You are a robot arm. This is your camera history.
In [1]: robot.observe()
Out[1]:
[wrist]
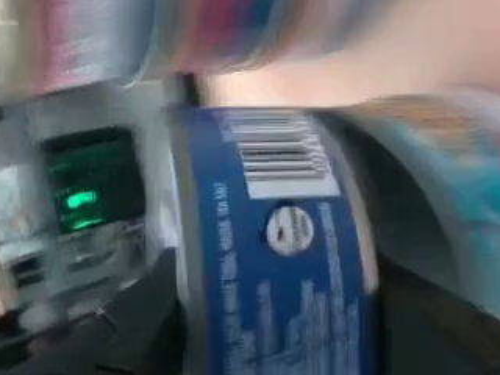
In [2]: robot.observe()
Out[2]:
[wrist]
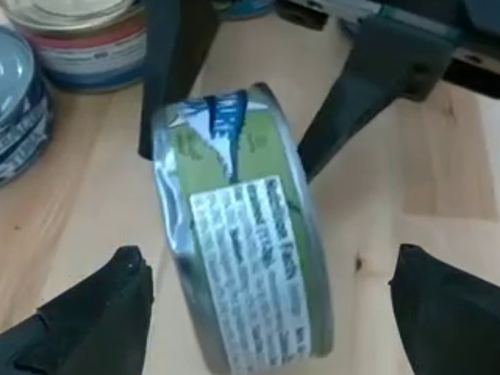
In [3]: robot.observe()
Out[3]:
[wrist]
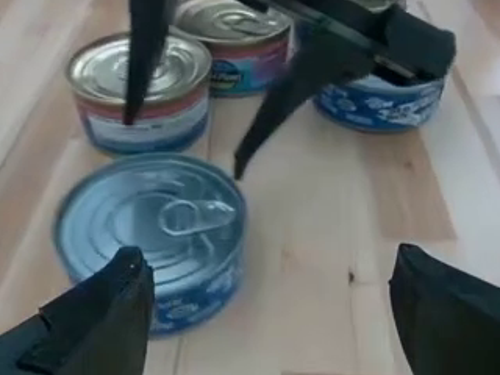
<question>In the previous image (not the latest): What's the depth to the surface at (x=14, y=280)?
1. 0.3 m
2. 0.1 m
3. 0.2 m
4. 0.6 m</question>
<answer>3</answer>
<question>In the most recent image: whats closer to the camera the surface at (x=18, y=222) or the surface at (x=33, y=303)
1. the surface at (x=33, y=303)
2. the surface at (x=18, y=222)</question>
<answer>1</answer>
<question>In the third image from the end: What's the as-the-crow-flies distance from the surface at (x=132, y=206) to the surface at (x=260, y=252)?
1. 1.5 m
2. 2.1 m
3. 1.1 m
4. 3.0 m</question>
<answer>4</answer>
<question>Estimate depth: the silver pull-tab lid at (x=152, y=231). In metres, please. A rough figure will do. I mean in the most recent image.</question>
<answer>0.2 m</answer>
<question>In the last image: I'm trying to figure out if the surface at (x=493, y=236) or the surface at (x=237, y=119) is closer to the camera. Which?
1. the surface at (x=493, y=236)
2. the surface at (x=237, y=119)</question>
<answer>1</answer>
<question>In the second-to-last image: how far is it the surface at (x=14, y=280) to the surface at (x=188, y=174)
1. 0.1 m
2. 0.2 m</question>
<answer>1</answer>
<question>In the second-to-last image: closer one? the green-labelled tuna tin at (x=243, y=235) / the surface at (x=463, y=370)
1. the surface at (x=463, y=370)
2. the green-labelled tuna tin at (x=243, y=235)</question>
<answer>1</answer>
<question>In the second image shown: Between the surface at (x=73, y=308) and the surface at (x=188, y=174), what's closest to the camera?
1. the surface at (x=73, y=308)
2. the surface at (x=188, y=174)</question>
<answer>1</answer>
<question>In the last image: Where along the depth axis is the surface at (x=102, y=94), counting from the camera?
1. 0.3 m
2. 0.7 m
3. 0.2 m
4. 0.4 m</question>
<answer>1</answer>
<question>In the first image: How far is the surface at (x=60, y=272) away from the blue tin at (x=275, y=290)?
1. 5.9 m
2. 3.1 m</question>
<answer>2</answer>
